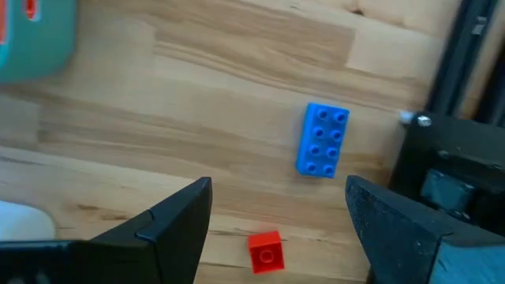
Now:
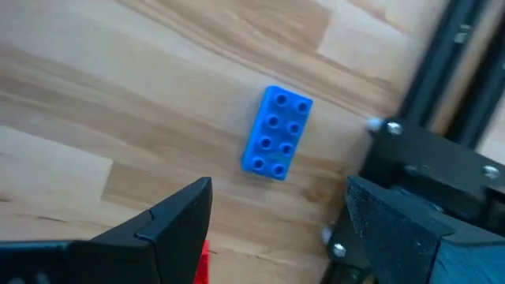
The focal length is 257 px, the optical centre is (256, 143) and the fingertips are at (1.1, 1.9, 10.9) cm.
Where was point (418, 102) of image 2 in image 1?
[444, 93]
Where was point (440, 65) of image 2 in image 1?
[461, 57]
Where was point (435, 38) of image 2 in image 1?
[453, 33]
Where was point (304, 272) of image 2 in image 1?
[359, 248]
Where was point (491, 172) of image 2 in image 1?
out of view
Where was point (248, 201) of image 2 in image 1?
[306, 197]
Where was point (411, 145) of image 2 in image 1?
[441, 133]
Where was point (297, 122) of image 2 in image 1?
[338, 130]
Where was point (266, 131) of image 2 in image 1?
[314, 141]
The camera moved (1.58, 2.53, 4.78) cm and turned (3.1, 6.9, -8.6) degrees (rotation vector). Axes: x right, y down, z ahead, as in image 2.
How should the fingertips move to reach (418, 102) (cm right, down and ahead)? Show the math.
Same point in image 1: (444, 93)
Lens distortion: small
Corrected for the turn = (444, 93) rotated by (-3.1, -6.9, 8.6) degrees = (403, 135)
Shift in y = 135 - 102 = 33 px
Pixels from centre = 135 - 143 = -8 px
Depth = (focal length · move down - pixels from centre · move ahead) / shift = (257 · 2.53 - (-8) · 4.78) / 33 = (650.21 - (-38.24)) / 33 = 688.45 / 33 = 20.9 cm
Right of the camera = (x - centre x) · depth / focal length = (418 - 256) · 20.9 / 257 = 13.2 cm
Down from the camera = (y - centre y) · depth / focal length = (102 - 143) · 20.9 / 257 = -3.3 cm
From the fingertips = (right, down, depth) - fingertips = (13.2, -3.3, 20.9) - (1.1, 1.9, 10.9) = (12.1, -5.2, 10.0) cm
Between the fingers? no
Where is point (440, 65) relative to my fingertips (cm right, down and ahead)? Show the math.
Same point in image 1: (461, 57)
Lens distortion: small
Corrected for the turn = (461, 57) rotated by (-3.1, -6.9, 8.6) degrees = (421, 105)
Shift in y = 105 - 65 = 40 px
Pixels from centre = 105 - 143 = -38 px
Depth = (focal length · move down - pixels from centre · move ahead) / shift = (257 · 2.53 - (-38) · 4.78) / 40 = (650.21 - (-181.64)) / 40 = 831.85 / 40 = 20.8 cm
Right of the camera ≈ 15.1 cm
Down from the camera ≈ -6.3 cm
From the fingertips = (right, down, depth) - fingertips = (15.1, -6.3, 20.8) - (1.1, 1.9, 10.9) = (14.0, -8.2, 9.9) cm
Between the fingers? no
